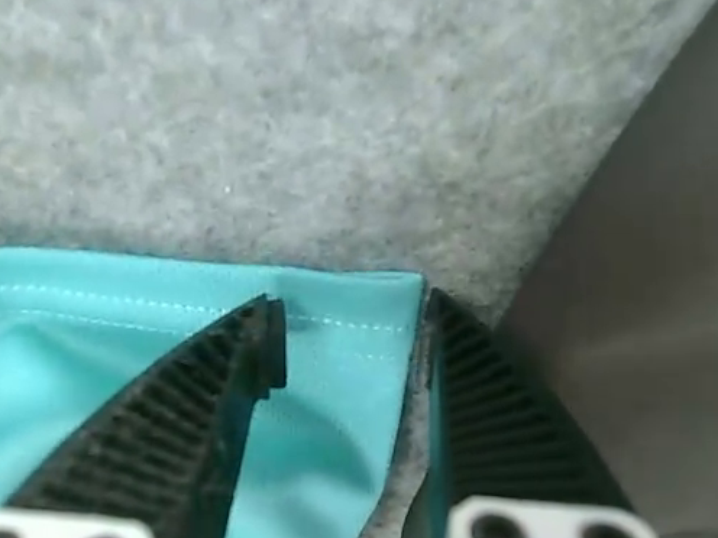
Prompt: Does the spot at pixel x=495, y=436 lie farther from the camera than the spot at pixel x=13, y=463?
Response: No.

Prompt: Need depth of the spot at pixel x=456, y=410 from the camera.
Response: 9.9 cm.

Prompt: Guess how far the spot at pixel x=398, y=175 is from the lens.
Response: 11.4 cm.

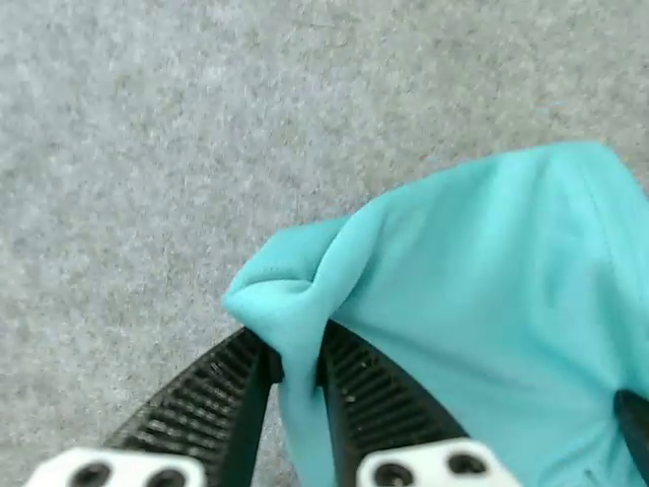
Prompt: Need depth of the spot at pixel x=527, y=391 from the camera.
Response: 16.5 cm.

Prompt: Guess how far the spot at pixel x=172, y=63 is from the lens.
Response: 21.3 cm.

